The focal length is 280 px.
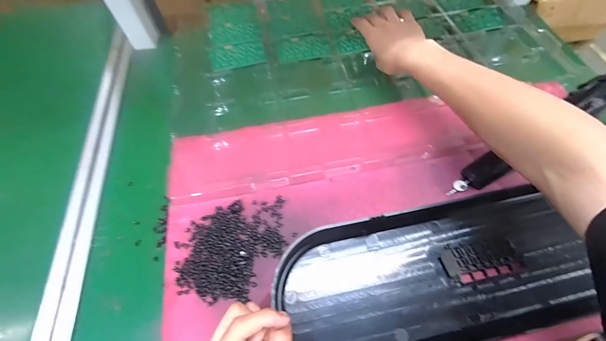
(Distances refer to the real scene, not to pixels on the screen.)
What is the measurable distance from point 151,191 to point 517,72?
626 mm

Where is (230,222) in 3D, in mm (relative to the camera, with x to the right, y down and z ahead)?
(-91, 66, 350)

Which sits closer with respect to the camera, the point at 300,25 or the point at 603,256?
the point at 603,256

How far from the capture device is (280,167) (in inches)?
15.33

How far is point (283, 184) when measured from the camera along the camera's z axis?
0.38m

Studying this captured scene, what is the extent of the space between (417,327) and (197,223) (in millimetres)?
278

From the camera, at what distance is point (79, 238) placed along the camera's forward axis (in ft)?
1.18

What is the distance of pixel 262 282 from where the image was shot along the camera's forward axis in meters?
0.32

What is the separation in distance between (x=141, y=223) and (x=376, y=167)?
0.32 m

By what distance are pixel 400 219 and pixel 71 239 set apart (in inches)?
16.40

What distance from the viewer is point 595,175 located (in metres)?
0.22

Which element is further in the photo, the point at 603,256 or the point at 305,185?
the point at 305,185

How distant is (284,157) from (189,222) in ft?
0.50

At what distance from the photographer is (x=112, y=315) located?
31.2 cm

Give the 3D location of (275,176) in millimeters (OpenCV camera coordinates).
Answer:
(-38, 8, 381)

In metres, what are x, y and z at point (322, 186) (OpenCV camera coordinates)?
(0.026, 0.021, 0.375)

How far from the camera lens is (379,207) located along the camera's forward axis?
355 millimetres

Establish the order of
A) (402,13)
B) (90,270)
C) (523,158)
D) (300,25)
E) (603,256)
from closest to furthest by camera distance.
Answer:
(603,256)
(523,158)
(90,270)
(402,13)
(300,25)

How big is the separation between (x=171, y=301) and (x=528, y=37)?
69.7cm

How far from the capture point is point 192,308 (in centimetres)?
30.5

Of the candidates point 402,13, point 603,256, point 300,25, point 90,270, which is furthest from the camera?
point 300,25

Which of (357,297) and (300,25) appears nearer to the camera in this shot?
(357,297)

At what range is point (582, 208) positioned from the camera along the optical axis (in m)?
0.22
